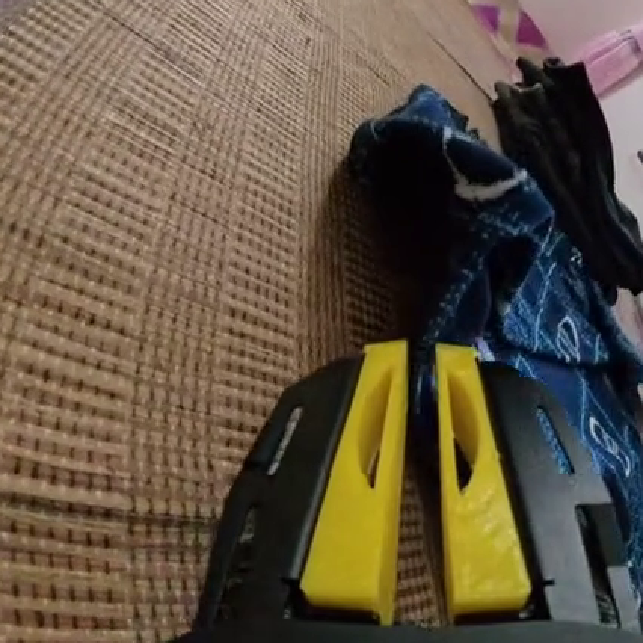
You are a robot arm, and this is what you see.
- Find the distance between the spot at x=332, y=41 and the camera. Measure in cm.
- The spot at x=332, y=41 sits 35.1 cm from the camera.
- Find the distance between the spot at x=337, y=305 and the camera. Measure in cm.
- The spot at x=337, y=305 sits 22.1 cm from the camera.
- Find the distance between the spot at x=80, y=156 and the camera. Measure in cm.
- The spot at x=80, y=156 sits 15.1 cm from the camera.
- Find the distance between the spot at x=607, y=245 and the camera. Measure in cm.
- The spot at x=607, y=245 sits 63.2 cm from the camera.
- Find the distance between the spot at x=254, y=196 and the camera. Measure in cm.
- The spot at x=254, y=196 sits 21.1 cm from the camera.
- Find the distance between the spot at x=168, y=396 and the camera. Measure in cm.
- The spot at x=168, y=396 sits 14.4 cm from the camera.
